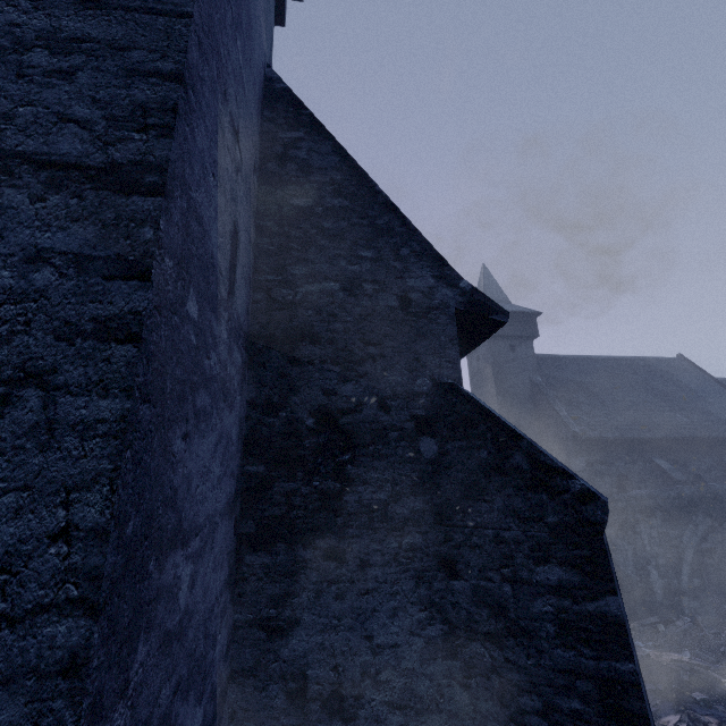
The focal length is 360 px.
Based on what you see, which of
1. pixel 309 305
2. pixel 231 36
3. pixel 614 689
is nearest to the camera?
pixel 614 689

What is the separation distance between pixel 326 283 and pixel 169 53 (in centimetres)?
261

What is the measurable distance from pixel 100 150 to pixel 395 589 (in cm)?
390

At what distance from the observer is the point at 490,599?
129 inches

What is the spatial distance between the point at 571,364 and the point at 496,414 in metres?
24.0

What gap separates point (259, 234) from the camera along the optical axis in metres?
4.50

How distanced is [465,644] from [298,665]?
4.91 ft

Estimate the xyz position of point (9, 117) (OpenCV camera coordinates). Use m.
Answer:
(-1.64, -1.14, 1.68)

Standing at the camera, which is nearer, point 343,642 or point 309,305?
point 343,642

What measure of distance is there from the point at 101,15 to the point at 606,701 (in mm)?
5531

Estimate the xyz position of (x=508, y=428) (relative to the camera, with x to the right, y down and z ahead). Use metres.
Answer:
(1.42, 0.63, 3.53)

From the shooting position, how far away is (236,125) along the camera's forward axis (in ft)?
10.8

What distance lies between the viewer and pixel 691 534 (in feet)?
44.7

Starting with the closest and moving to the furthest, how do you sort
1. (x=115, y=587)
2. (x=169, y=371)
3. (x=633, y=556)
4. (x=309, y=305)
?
(x=115, y=587), (x=169, y=371), (x=309, y=305), (x=633, y=556)

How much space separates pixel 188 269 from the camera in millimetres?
2002

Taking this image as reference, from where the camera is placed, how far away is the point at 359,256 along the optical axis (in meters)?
4.57

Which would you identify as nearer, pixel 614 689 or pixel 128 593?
pixel 128 593

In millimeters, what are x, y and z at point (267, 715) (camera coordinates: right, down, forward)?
(-800, 2939, 3029)

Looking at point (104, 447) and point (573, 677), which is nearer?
point (104, 447)

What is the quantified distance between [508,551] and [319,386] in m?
2.41

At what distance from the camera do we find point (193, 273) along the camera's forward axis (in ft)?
6.82

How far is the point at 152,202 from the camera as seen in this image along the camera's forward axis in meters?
1.64

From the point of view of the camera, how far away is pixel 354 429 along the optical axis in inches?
152
